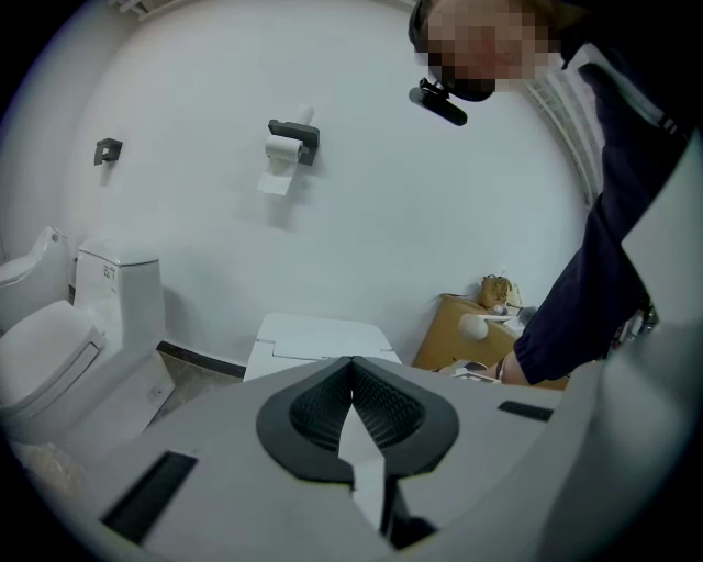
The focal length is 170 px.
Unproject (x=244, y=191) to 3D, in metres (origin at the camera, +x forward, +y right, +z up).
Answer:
(0.491, -0.379, 0.313)

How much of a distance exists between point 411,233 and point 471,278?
45.3 centimetres

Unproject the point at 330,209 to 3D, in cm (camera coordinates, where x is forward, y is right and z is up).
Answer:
(56.5, -7.5, 25.2)

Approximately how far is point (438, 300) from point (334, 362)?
2.627 ft

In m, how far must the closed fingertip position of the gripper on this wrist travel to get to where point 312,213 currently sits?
0.553

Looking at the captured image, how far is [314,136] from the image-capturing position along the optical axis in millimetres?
424

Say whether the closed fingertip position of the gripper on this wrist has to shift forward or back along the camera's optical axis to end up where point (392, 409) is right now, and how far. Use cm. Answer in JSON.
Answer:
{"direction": "back", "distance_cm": 4.2}

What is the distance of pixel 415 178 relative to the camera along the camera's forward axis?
22.90 inches

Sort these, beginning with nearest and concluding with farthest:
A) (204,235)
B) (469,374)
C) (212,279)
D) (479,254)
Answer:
1. (469,374)
2. (204,235)
3. (212,279)
4. (479,254)

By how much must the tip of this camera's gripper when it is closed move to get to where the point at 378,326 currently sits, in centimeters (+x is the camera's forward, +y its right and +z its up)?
(62.8, 11.7, -16.4)

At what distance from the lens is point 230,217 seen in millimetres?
505

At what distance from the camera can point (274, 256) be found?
0.575m

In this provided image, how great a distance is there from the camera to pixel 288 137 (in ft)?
1.289

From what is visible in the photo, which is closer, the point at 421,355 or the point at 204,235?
the point at 204,235

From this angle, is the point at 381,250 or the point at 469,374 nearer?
the point at 469,374

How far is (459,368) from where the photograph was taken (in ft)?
0.668

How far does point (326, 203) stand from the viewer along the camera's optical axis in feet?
1.831

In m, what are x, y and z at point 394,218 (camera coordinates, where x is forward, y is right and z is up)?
(0.615, 0.170, 0.236)

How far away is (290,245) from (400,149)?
56.4 centimetres

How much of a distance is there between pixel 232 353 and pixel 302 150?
34.97 inches

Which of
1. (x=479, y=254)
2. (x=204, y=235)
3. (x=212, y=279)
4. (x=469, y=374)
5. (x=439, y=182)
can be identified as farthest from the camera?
(x=479, y=254)

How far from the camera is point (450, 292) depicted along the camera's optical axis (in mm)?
764

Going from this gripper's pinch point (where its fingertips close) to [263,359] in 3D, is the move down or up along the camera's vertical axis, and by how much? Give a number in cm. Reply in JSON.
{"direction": "down", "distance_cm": 12.3}

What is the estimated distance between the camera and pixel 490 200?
0.666 metres

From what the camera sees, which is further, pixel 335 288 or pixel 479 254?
pixel 479 254

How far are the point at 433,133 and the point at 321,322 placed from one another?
892 mm

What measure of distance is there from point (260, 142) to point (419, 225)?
0.686m
